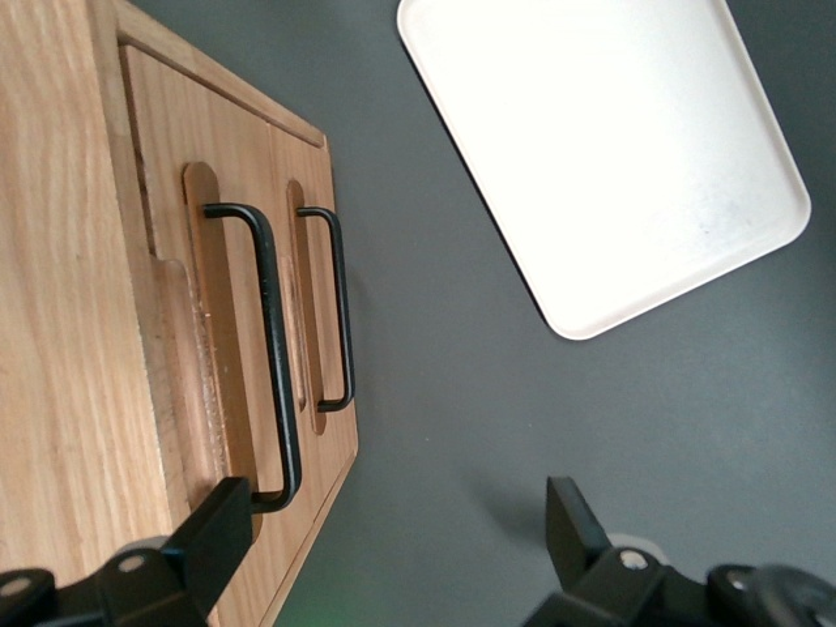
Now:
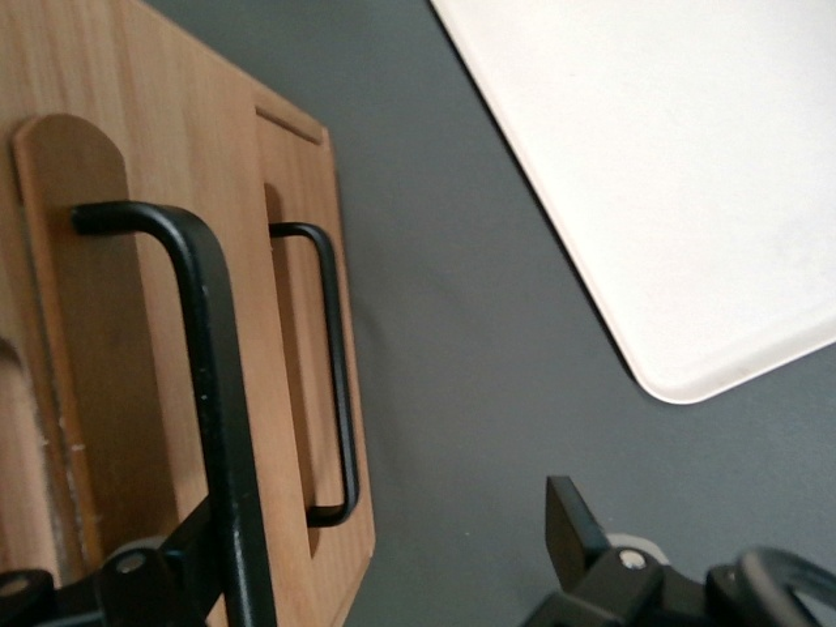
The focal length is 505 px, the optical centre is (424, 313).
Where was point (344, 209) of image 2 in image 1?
[337, 196]
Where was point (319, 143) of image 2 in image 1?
[321, 146]
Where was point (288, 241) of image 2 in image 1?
[307, 219]
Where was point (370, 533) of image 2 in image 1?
[355, 439]
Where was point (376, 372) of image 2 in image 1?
[360, 319]
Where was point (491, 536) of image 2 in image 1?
[445, 440]
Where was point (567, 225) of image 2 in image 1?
[500, 211]
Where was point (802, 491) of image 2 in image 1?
[660, 401]
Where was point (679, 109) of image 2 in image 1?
[578, 130]
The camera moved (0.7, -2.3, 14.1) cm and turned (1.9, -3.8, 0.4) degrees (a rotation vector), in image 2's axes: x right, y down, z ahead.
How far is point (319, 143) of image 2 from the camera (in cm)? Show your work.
Same point in image 1: (321, 146)
Lens distortion: small
Without the rotation = (321, 146) rotated by (-1.9, 3.8, -0.4) degrees = (355, 167)
Shift in x = 355 − 319 = 36 px
Pixels from centre = 355 − 424 = -69 px
Depth = (focal length × move right − pixels from centre × move ahead) ÷ shift = (505 × 0.7 − (-69) × 14.1) ÷ 36 = (353.5 − (-972.9)) ÷ 36 = 1326.4 ÷ 36 = 36.8 cm
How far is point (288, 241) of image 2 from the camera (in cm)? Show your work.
Same point in image 1: (307, 219)
Lens distortion: small
Without the rotation = (307, 219) rotated by (-1.9, 3.8, -0.4) degrees = (342, 238)
Shift in x = 342 − 288 = 54 px
Pixels from centre = 342 − 424 = -82 px
Depth = (focal length × move right − pixels from centre × move ahead) ÷ shift = (505 × 0.7 − (-82) × 14.1) ÷ 54 = (353.5 − (-1156.2)) ÷ 54 = 1509.7 ÷ 54 = 28.0 cm
